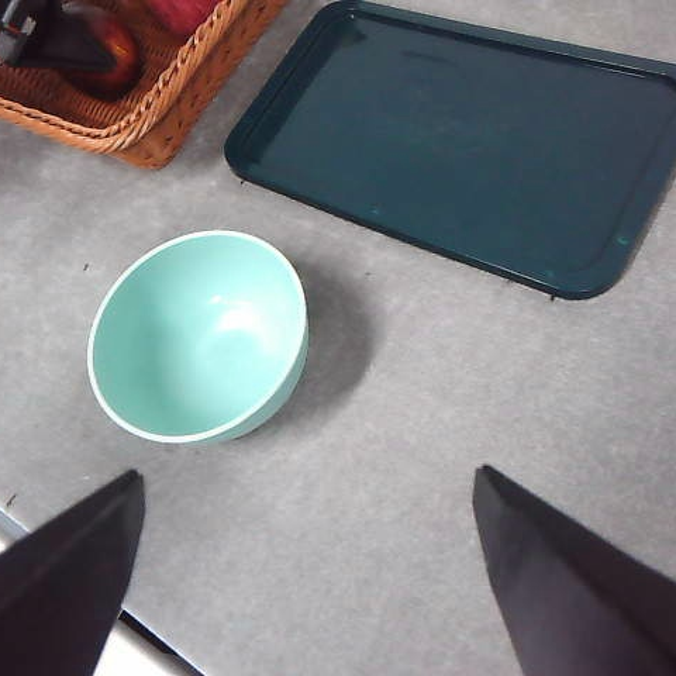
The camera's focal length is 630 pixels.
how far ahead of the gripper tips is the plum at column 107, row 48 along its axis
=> around 39.2 cm
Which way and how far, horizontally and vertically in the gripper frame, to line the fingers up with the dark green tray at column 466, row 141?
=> 9.8 cm to the right / 4.2 cm up
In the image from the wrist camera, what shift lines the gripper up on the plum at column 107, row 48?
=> 14.2 cm to the left / 9.9 cm up
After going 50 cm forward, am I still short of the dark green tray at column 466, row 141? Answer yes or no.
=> no
